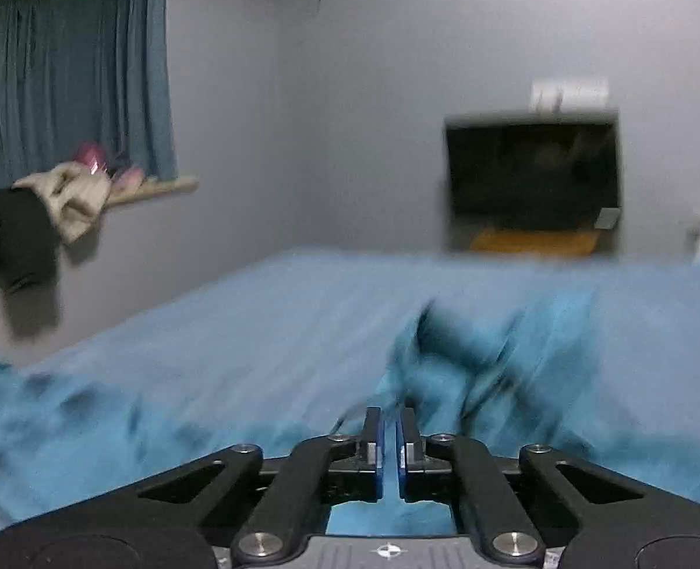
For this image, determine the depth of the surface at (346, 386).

0.550 meters

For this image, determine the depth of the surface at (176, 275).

1.950 meters

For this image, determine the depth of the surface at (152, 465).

0.412 meters

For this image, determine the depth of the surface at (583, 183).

1.489 meters

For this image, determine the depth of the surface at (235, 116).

2.158 meters

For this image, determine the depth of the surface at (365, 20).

1.943 meters

